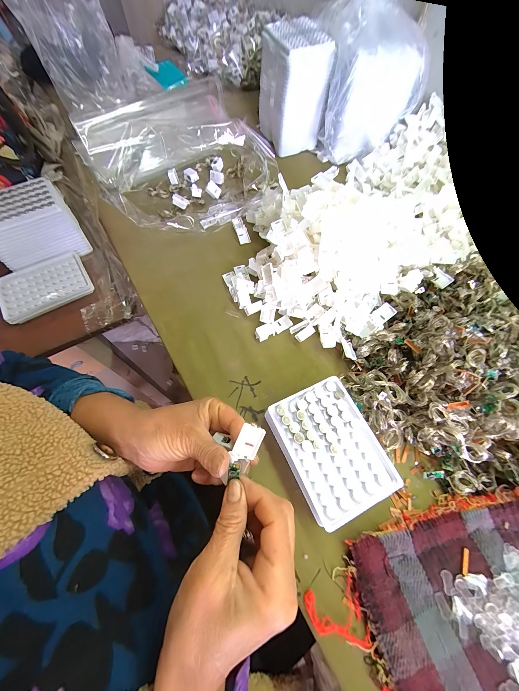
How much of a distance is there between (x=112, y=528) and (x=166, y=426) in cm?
10.3

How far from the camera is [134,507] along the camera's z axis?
0.264 meters

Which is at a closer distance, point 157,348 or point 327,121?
point 327,121

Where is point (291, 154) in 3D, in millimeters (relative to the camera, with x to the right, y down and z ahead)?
(73, -429, 549)

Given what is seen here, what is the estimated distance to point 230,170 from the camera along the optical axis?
50.0 centimetres

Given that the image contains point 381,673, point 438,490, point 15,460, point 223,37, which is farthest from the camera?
point 223,37

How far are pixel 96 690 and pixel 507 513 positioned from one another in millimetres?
365

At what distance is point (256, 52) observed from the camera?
0.615 metres

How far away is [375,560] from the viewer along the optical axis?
233mm

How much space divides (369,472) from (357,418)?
5.6cm

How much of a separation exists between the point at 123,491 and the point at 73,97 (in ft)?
2.683

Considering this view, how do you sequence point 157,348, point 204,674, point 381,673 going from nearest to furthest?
point 204,674 → point 381,673 → point 157,348

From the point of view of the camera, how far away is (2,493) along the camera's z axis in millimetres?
169

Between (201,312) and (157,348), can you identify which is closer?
(201,312)

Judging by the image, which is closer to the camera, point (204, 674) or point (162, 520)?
point (204, 674)

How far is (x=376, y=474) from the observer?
25.7 cm

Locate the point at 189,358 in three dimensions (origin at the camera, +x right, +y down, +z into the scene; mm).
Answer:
(-96, 18, 335)

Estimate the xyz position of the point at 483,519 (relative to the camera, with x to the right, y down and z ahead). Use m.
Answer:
(0.229, 0.179, 0.250)

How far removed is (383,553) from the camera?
23.8 centimetres

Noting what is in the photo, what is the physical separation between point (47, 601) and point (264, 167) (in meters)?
0.524

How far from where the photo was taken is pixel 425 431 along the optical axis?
0.259m

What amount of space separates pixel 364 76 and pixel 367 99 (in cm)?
3.4

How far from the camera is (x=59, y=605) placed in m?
0.168
